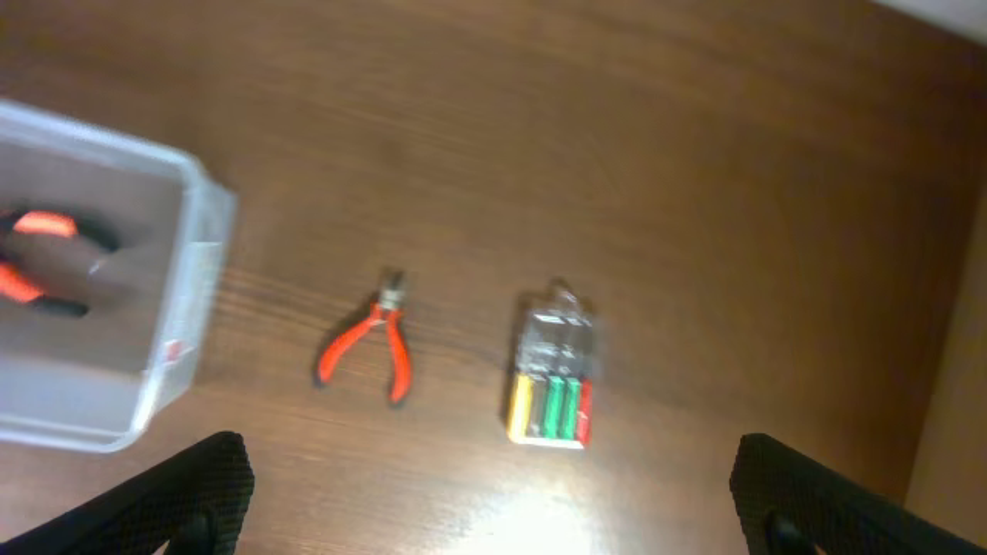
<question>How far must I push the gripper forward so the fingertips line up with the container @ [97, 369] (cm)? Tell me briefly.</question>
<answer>Around 24.0 centimeters forward.</answer>
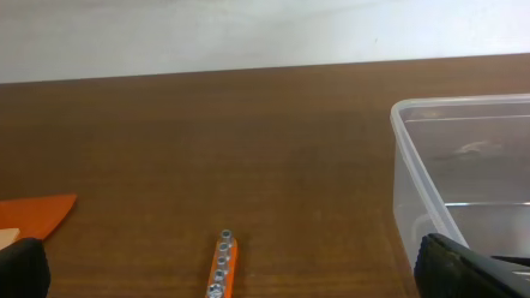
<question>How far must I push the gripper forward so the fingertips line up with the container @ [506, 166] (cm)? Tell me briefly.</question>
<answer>Around 19.6 centimeters forward.</answer>
